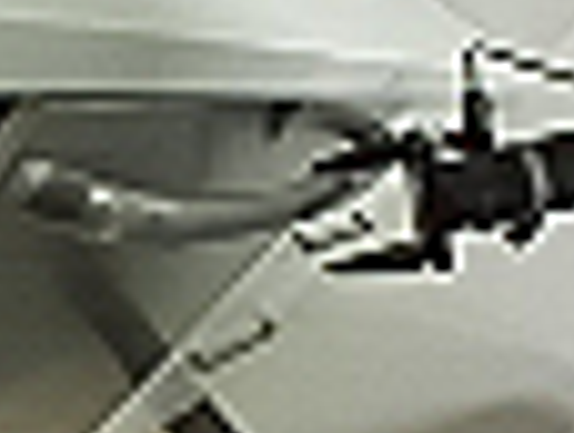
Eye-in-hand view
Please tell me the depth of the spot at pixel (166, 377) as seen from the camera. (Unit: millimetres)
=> About 1236 millimetres
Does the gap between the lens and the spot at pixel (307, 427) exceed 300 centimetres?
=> No
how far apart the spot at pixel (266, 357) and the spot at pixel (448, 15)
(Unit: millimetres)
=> About 639 millimetres
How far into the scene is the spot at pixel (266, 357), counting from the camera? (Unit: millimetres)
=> About 1584 millimetres
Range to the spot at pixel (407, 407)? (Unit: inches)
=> About 59.9 inches
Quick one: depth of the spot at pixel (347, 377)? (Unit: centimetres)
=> About 154.5 centimetres
